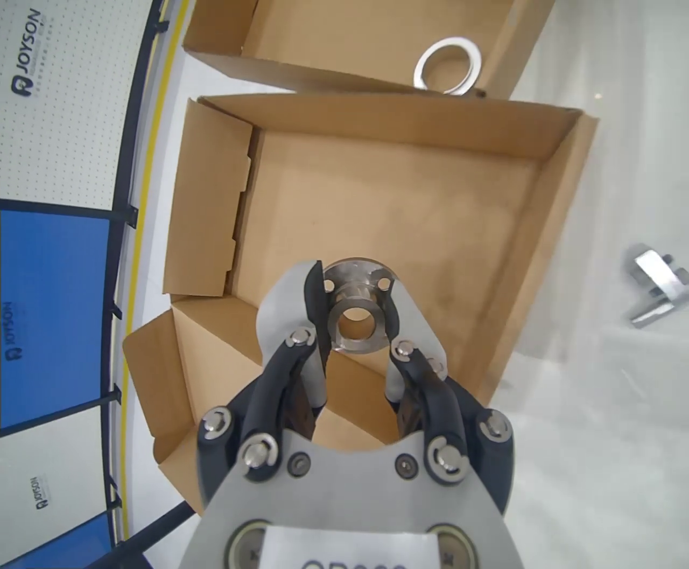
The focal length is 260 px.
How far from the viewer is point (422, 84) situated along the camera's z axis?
0.624 feet

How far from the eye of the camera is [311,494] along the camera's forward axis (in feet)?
0.182

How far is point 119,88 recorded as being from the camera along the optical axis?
0.689 meters

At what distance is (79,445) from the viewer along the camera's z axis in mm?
1568

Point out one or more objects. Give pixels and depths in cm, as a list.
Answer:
- flanged metal sleeve [379, 326]: 12.5 cm
- open cardboard box [409, 206]: 21.1 cm

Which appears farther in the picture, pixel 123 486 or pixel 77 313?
pixel 123 486

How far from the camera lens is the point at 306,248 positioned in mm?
263

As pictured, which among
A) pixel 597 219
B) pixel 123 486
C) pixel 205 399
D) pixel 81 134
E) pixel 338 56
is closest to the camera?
pixel 597 219

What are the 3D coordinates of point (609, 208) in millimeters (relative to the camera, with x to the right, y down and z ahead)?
(170, -48, 149)

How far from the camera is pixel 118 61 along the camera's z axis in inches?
25.79

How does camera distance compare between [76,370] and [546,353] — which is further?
[76,370]

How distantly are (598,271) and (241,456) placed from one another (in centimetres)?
21.7

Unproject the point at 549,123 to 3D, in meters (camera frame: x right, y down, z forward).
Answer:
(0.105, -0.080, 0.119)

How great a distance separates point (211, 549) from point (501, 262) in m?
0.207

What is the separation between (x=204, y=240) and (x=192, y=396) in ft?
0.603

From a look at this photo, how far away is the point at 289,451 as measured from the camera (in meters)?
0.064

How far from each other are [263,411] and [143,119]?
3.474ft

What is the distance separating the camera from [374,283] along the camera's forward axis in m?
0.126
